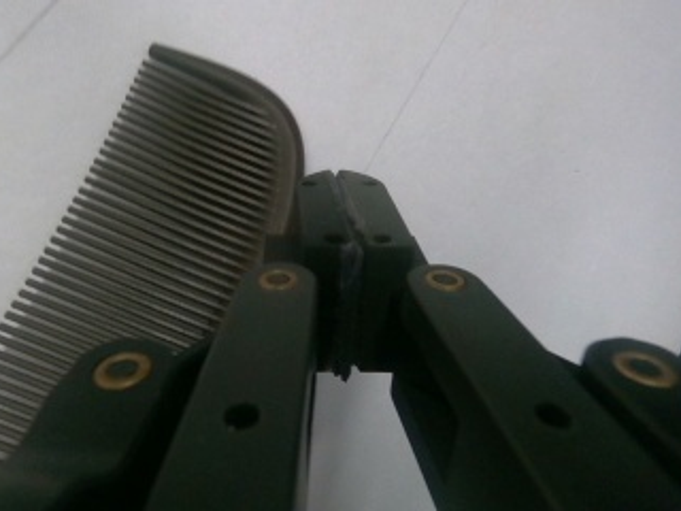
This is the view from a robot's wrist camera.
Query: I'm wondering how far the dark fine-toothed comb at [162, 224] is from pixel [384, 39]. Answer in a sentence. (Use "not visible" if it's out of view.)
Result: The Euclidean distance from pixel [384, 39] to the dark fine-toothed comb at [162, 224] measures 8.5 cm.
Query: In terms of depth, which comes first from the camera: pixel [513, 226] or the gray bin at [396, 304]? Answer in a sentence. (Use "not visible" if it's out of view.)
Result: not visible
